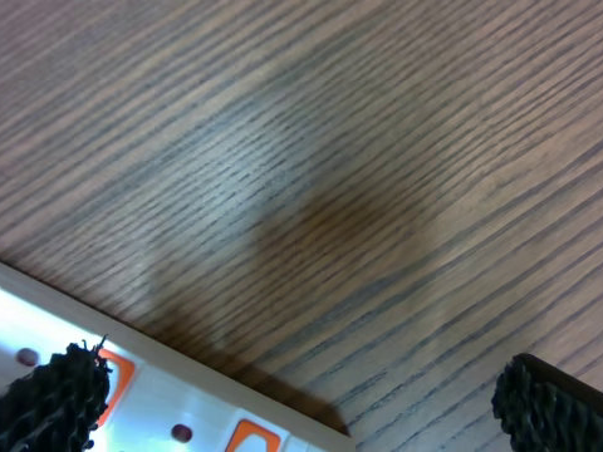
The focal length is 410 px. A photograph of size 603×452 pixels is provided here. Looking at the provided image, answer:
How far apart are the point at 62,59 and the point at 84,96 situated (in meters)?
0.016

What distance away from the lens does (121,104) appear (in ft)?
0.503

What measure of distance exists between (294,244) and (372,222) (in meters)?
0.031

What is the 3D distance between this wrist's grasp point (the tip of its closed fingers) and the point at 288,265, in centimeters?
6.5

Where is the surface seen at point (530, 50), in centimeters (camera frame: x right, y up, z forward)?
(8.9, 6.8, 15.5)

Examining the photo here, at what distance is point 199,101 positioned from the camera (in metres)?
0.154

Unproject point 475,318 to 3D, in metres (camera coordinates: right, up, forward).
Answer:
(0.069, -0.036, 0.158)

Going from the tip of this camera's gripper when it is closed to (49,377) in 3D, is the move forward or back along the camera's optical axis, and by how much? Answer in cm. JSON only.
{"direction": "back", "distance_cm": 1.7}

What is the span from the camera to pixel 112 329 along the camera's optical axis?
5.77 inches

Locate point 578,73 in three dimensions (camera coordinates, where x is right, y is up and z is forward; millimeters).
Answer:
(109, 60, 155)

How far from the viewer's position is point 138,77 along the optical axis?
15.3 centimetres

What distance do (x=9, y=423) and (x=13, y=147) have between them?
123mm

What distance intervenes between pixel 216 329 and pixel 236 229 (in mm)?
39

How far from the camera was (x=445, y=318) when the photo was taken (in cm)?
15.8

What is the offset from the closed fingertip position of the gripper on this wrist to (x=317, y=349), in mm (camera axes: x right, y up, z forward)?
(4, -13, 63)

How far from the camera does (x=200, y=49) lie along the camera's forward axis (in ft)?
0.502

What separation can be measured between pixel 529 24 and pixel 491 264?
0.095 metres

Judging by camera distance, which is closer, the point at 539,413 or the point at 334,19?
the point at 539,413

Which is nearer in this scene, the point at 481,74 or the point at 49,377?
the point at 49,377

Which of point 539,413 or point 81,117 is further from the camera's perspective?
point 81,117

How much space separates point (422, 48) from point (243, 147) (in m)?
0.079

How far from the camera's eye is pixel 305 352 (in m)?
0.158

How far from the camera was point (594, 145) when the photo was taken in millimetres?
157

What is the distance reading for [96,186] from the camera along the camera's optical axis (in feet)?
0.507

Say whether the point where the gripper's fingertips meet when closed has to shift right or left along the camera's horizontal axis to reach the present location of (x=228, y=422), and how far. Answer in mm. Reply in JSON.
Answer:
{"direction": "left", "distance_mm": 26}
